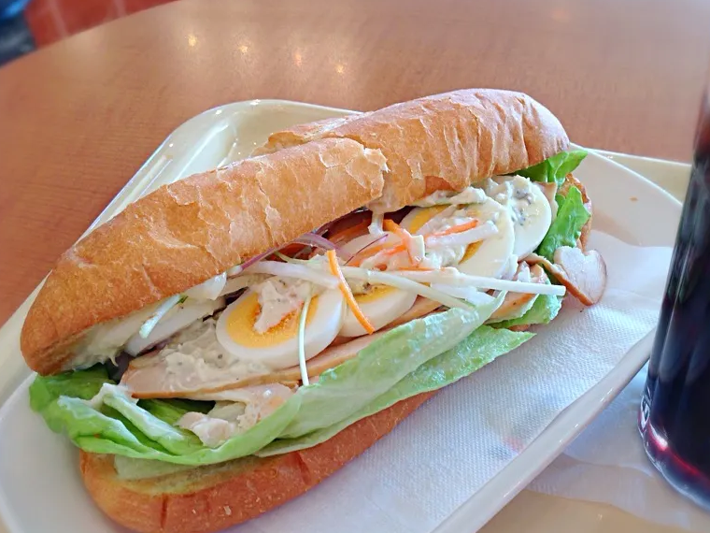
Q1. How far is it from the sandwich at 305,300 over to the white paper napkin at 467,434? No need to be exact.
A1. about 6 cm

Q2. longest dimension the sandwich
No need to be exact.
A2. about 18 cm

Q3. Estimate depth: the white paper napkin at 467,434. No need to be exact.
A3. about 30 cm

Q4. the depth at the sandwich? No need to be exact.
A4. about 31 cm

